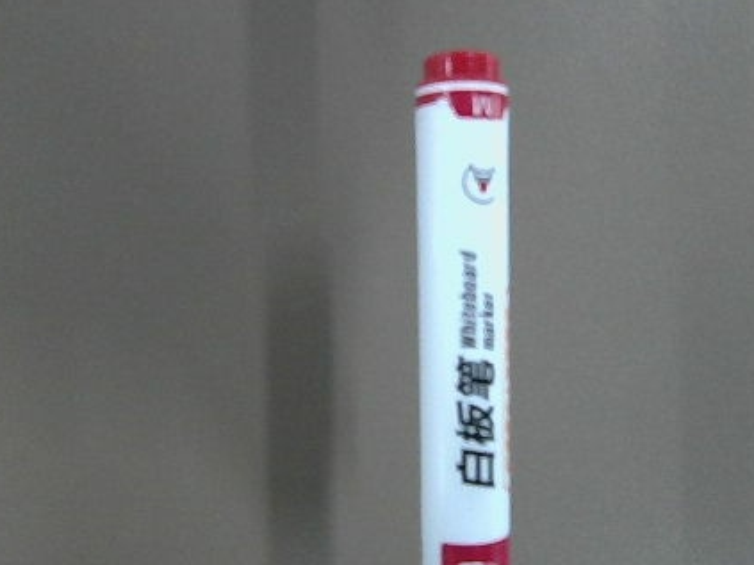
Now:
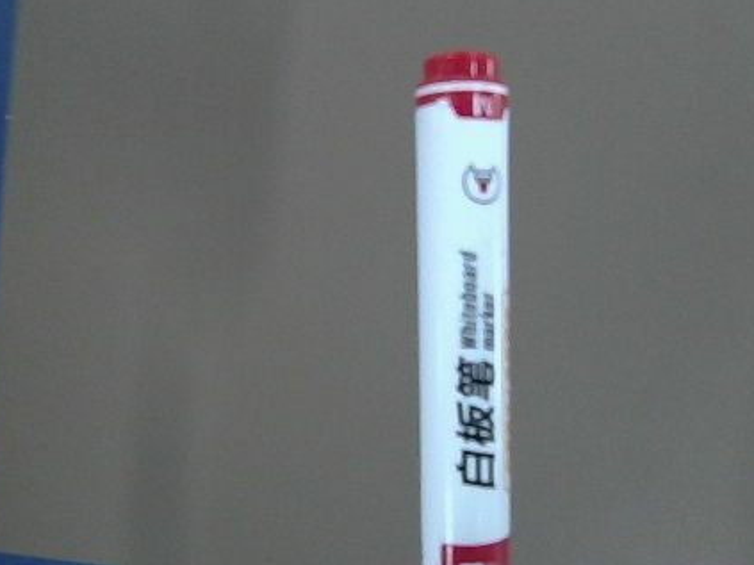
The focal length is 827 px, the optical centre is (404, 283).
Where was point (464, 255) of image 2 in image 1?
moved
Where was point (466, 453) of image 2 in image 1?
moved
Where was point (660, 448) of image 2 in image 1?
[32, 446]
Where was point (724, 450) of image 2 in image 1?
[132, 426]
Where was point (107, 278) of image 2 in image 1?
out of view
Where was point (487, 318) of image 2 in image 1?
moved
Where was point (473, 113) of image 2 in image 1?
moved
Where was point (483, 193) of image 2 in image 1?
moved
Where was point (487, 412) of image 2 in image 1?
moved
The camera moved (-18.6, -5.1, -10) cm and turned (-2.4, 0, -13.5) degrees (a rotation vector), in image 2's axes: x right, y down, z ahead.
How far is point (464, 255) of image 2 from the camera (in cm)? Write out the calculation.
Same point in image 1: it moved, so can't triangulate
Depth by eye ≈ 12.7 cm
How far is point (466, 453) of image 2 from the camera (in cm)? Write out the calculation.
Same point in image 1: it moved, so can't triangulate
Depth by eye ≈ 12.8 cm
